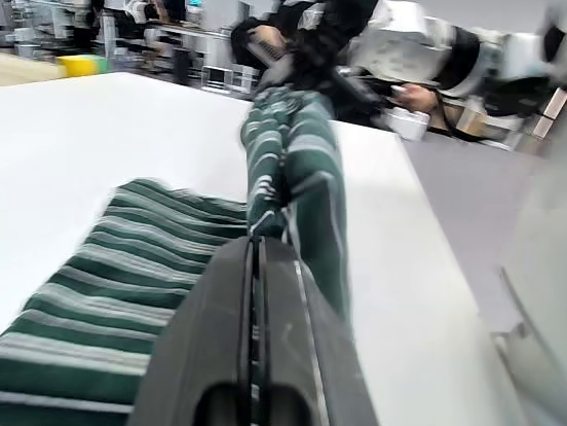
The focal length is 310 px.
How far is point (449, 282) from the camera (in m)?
0.265
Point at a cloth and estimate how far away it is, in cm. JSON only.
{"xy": [296, 200], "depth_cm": 10.8}
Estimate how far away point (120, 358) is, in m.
0.146
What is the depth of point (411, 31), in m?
0.331
